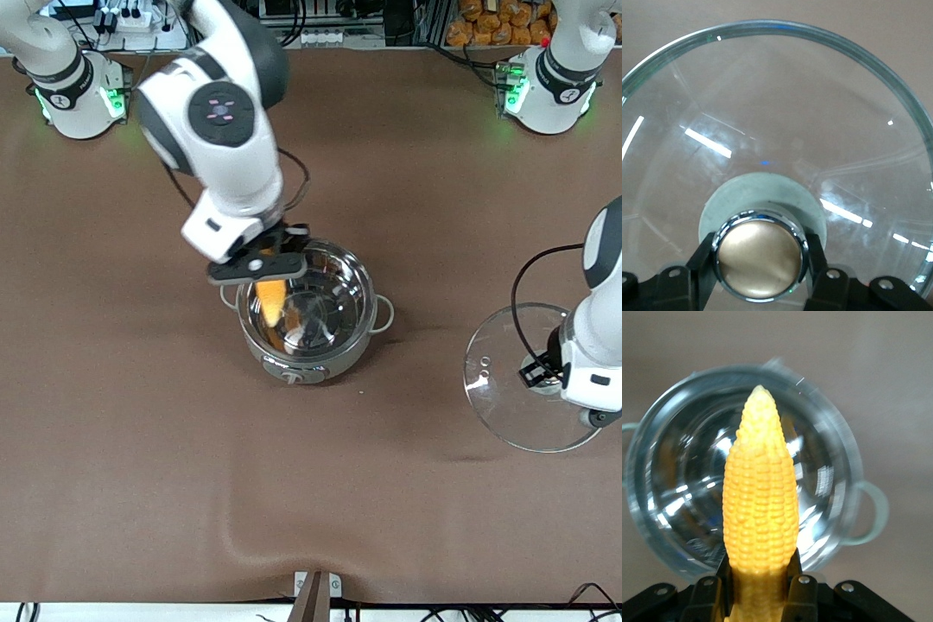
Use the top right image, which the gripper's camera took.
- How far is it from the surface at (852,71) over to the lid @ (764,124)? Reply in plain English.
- Looks like 11.4cm.
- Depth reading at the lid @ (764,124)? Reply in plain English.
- Maybe 33.0cm.
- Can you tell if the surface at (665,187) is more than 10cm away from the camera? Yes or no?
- yes
